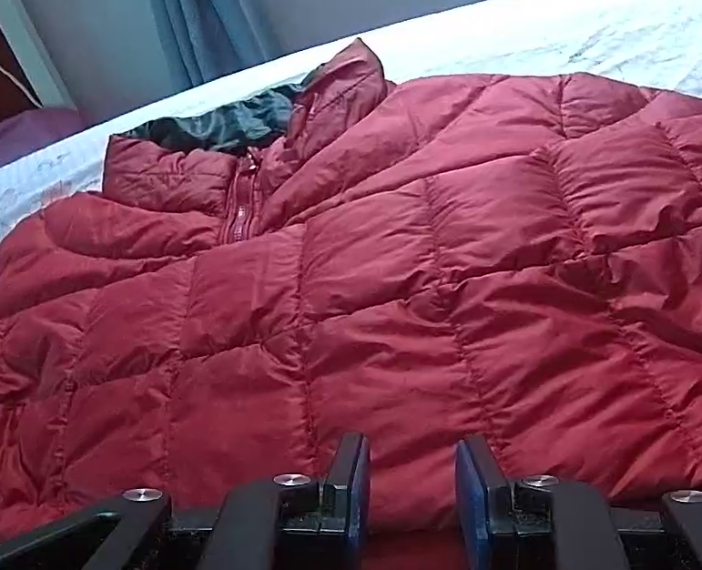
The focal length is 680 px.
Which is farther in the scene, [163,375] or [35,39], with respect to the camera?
[35,39]

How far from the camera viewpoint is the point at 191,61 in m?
1.198

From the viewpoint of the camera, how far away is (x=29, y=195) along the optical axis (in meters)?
0.475

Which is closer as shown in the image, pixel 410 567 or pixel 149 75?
pixel 410 567

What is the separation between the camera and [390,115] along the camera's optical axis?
344mm

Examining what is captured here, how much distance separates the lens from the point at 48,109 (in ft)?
4.317

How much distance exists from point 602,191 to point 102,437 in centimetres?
21.1

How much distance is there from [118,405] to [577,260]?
176 millimetres

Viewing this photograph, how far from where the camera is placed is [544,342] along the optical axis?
20.8cm

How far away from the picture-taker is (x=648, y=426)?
0.583ft

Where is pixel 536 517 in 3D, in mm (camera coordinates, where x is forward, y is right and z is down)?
(91, 26, 33)

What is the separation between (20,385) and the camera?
11.10 inches

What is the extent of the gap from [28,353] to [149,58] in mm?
1162

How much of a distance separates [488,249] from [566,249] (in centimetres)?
2.8

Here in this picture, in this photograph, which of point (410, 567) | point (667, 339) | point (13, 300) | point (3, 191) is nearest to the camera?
point (410, 567)

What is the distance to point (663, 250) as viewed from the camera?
21.9 centimetres

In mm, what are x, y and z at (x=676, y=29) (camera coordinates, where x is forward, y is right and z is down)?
(376, 203, -163)
